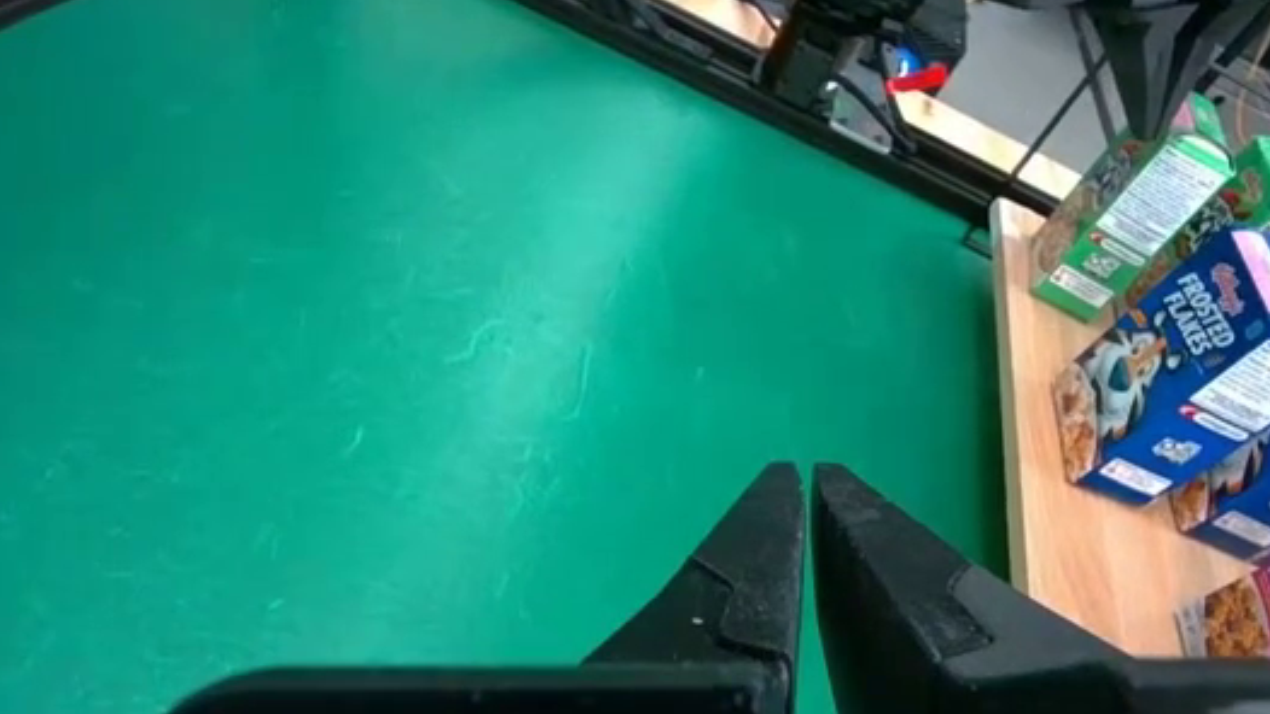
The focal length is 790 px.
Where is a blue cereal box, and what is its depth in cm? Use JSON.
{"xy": [1215, 355], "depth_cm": 32.4}
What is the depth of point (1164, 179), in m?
0.412
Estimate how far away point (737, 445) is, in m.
0.376
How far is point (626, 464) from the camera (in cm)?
34.5
